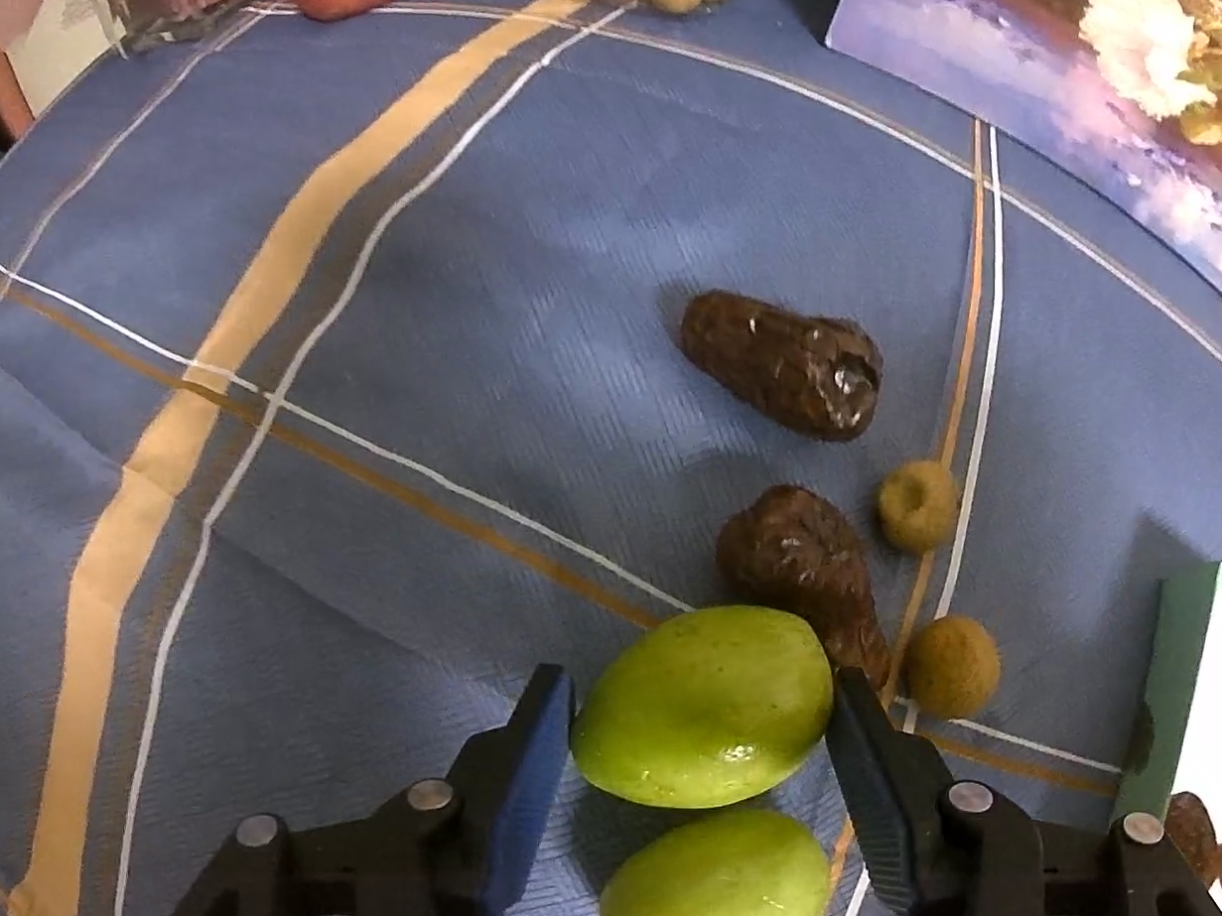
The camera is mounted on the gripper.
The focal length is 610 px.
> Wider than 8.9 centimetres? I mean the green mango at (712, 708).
no
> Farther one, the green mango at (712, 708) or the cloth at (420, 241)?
cloth
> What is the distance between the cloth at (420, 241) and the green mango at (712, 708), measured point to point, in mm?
160
